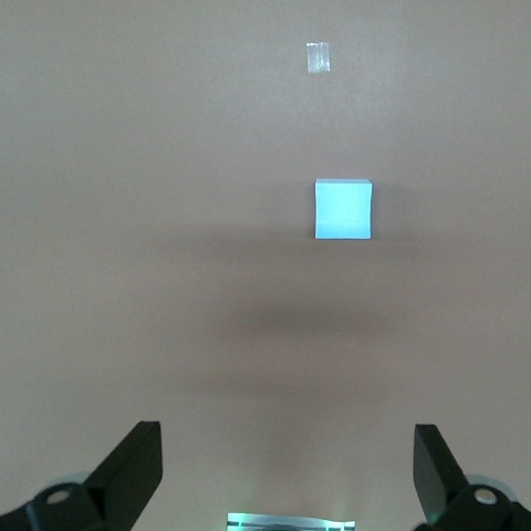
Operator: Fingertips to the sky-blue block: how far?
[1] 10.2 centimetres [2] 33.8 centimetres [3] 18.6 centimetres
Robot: 2
